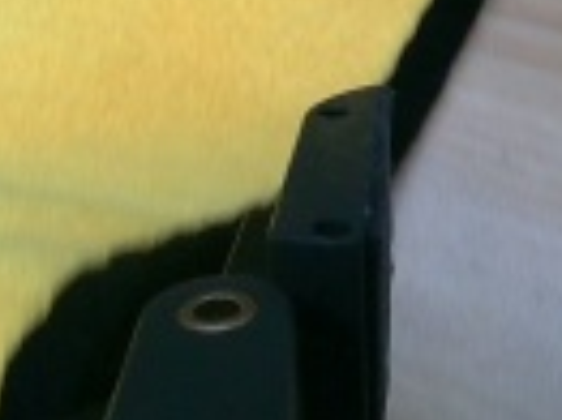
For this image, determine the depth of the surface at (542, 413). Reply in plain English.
From the viewpoint of this photo, the surface at (542, 413) is 13.9 cm away.
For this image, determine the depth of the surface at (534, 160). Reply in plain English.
From the viewpoint of this photo, the surface at (534, 160) is 15.9 cm away.
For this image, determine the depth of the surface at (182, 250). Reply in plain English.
From the viewpoint of this photo, the surface at (182, 250) is 14.3 cm away.
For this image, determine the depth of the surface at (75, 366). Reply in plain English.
From the viewpoint of this photo, the surface at (75, 366) is 12.7 cm away.
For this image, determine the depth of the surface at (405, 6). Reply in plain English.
From the viewpoint of this photo, the surface at (405, 6) is 17.8 cm away.
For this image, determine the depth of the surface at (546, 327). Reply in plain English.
From the viewpoint of this photo, the surface at (546, 327) is 14.5 cm away.
